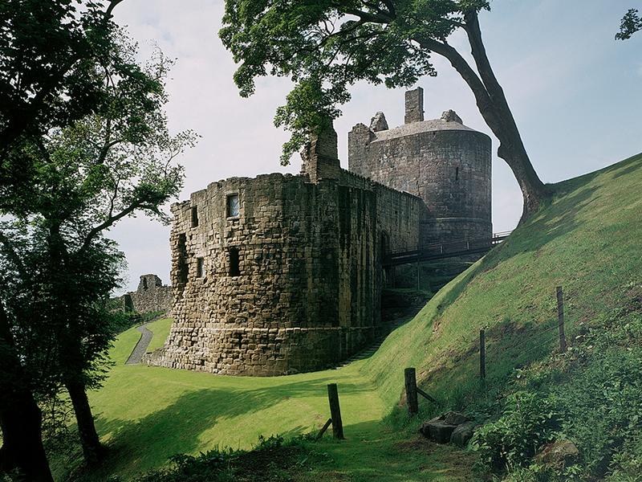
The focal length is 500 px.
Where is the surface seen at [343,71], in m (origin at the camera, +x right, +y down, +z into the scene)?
(0.89, -6.86, 20.20)

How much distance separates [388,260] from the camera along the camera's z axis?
96.6 ft

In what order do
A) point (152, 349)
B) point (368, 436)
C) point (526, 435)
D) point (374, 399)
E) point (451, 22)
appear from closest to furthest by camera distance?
1. point (526, 435)
2. point (368, 436)
3. point (374, 399)
4. point (451, 22)
5. point (152, 349)

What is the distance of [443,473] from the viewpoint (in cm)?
693

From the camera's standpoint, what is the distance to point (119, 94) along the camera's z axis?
630 inches

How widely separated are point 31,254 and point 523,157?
16.8m

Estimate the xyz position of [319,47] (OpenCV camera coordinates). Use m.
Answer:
(-0.05, -7.29, 18.89)

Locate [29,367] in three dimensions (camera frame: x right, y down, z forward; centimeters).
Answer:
(-744, 322, 1275)

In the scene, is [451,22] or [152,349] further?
[152,349]

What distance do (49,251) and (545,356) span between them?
43.6 feet

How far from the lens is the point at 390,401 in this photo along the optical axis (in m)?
12.6

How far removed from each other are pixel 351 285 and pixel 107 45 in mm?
13929

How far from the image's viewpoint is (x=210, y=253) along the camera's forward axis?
76.0ft

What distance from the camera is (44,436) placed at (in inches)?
646

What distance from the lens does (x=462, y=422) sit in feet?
27.7

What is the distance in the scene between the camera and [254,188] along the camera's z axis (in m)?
21.8

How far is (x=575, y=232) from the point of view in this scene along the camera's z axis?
13672 mm

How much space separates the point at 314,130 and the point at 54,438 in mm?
14820

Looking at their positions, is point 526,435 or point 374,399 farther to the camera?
point 374,399

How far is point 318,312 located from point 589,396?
15.5 metres

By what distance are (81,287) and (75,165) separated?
256 inches

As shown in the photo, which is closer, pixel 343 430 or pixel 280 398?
pixel 343 430

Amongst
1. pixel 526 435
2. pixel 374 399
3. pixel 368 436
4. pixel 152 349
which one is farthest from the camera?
pixel 152 349
